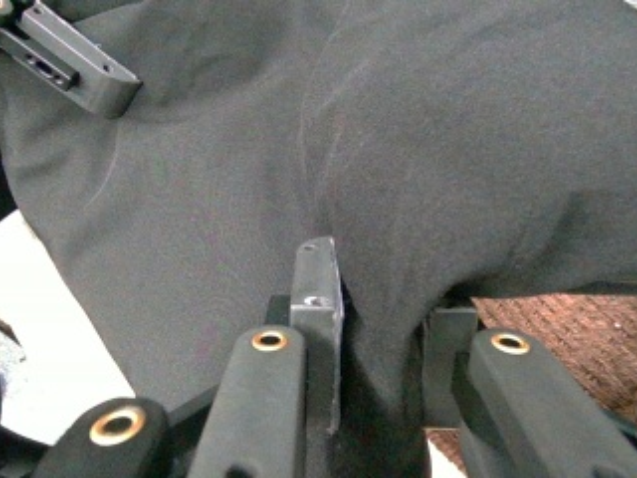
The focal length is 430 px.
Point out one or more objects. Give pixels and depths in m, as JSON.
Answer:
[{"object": "basket", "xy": [598, 329], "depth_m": 0.355}, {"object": "cloth", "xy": [417, 150], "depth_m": 0.083}]

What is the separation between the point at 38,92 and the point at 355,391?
0.572 ft

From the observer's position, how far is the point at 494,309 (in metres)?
0.379

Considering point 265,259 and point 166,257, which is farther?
point 166,257

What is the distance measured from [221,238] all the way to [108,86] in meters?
0.080

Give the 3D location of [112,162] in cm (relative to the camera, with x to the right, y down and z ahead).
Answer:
(-8.1, -3.0, 17.0)

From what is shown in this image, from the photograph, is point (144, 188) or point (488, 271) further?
point (144, 188)

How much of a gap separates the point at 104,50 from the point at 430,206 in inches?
6.05

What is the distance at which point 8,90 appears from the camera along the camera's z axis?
173mm

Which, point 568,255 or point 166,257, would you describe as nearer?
point 568,255

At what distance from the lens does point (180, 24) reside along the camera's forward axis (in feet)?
0.538

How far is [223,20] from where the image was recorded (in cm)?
16.2

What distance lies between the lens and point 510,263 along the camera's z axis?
0.072m

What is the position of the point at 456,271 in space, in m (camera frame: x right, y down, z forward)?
(0.023, 0.005, 0.072)

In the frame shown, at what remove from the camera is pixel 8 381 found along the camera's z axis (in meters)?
1.216

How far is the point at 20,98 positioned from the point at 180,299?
0.115 m

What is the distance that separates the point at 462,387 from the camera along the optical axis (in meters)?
0.072

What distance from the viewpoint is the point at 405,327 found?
0.076 meters
